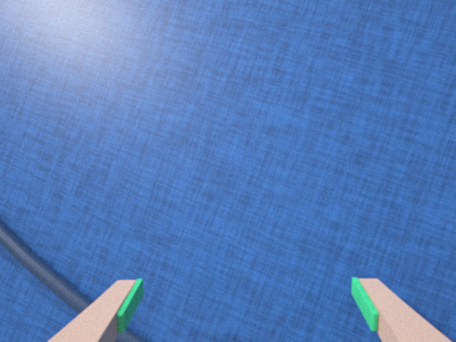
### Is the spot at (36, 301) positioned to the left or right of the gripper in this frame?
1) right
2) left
2)

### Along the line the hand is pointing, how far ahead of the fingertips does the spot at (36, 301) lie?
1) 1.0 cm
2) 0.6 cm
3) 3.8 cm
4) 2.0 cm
3)

